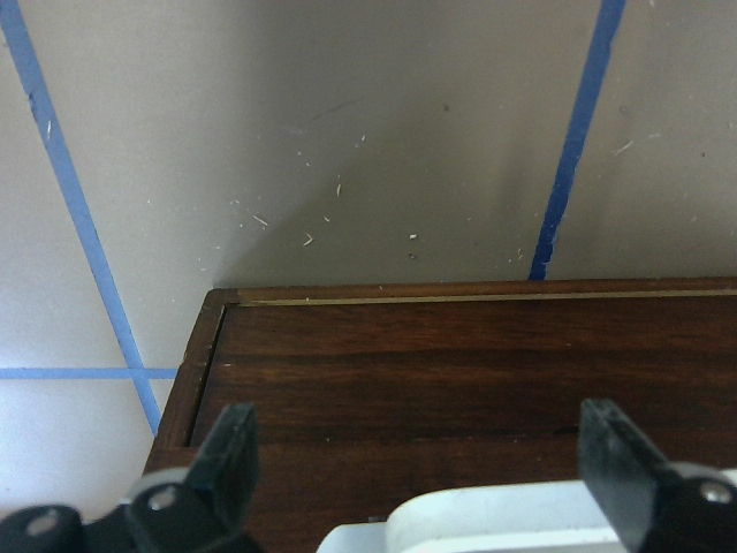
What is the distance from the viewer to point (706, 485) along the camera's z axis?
0.319 ft

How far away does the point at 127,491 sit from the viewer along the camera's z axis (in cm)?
42.8

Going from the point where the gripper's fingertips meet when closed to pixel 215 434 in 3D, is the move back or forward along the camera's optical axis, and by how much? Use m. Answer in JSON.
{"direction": "back", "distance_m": 0.036}

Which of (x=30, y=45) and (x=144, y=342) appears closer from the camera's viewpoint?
(x=30, y=45)

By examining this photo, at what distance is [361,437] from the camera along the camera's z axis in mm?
224

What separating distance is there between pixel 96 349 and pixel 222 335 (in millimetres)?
112

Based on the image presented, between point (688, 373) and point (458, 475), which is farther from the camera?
point (688, 373)

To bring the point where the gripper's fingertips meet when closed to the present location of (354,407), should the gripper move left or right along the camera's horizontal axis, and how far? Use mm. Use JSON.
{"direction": "left", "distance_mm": 22}

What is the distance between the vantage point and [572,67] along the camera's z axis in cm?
22.9

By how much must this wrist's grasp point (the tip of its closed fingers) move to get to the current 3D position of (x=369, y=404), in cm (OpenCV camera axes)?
(-1.5, 1.8, 7.7)

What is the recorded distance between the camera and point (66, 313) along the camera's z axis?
12.18 inches

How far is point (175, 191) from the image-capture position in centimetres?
26.2

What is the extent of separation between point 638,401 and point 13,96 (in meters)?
0.31

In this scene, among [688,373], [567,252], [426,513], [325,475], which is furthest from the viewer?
[567,252]

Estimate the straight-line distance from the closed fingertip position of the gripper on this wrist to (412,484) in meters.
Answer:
0.06

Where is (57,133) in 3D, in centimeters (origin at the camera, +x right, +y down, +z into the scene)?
(-14.5, -6.4, 24.2)

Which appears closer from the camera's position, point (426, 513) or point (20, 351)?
point (426, 513)

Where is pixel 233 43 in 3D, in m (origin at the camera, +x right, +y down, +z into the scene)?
(-0.059, -0.095, 0.220)

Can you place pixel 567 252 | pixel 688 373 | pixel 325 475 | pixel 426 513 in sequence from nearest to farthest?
1. pixel 426 513
2. pixel 325 475
3. pixel 688 373
4. pixel 567 252

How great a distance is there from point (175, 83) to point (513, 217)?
171 millimetres

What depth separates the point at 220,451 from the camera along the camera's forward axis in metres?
0.12

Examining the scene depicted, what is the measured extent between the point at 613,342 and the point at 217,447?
0.708 feet

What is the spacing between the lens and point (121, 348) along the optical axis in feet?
1.07

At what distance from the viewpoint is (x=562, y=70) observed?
0.754ft

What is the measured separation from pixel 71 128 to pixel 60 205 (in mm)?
44

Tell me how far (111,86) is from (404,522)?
0.21 meters

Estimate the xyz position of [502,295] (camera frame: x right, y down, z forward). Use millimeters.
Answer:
(68, 11, 292)
